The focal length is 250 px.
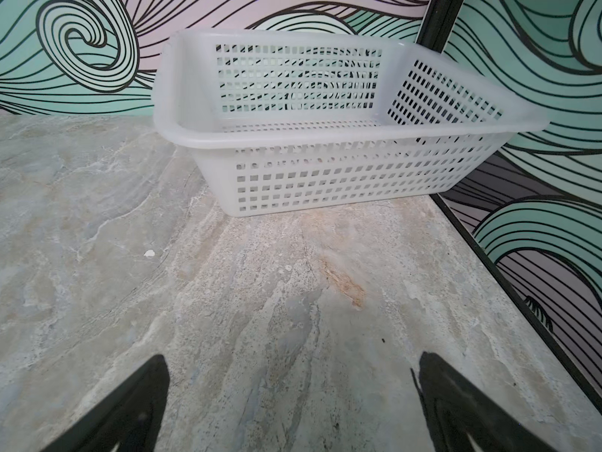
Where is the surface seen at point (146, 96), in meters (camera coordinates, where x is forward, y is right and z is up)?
(0.375, -0.236, 0.185)

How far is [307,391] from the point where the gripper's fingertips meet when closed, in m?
0.09

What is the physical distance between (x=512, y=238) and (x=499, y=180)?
66 mm

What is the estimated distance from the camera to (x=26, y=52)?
1.038 feet

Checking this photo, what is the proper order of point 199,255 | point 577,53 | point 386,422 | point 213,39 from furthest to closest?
point 213,39 > point 577,53 > point 199,255 > point 386,422

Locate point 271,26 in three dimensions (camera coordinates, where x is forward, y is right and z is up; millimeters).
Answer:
(359, -43, 268)

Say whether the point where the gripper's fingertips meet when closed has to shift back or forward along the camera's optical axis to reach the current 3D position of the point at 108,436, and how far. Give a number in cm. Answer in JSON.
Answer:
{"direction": "back", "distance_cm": 3.1}

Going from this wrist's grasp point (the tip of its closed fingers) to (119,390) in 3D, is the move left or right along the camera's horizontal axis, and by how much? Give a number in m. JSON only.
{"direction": "left", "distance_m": 0.048}

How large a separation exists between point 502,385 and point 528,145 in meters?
0.24

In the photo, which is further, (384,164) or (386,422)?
(384,164)

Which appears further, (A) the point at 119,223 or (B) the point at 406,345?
(A) the point at 119,223

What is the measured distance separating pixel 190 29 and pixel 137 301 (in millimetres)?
309

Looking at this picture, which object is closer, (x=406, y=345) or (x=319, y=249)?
(x=406, y=345)

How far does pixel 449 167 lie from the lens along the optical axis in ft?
0.89

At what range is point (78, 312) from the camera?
179 millimetres

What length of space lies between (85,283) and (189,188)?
12.6 centimetres

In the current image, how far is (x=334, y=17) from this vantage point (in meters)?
0.37

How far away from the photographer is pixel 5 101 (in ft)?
1.11

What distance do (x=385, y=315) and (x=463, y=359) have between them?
0.199 feet

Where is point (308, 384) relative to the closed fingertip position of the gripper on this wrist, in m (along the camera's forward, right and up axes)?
(0.076, 0.009, -0.049)

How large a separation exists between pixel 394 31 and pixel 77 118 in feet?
1.59

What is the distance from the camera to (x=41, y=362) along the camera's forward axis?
0.16 m

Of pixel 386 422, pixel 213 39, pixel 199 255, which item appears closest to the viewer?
pixel 386 422

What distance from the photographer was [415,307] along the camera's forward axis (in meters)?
0.22

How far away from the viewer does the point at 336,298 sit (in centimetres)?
21.5

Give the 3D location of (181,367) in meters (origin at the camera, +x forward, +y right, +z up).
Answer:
(0.166, -0.079, -0.088)

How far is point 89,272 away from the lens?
0.20m
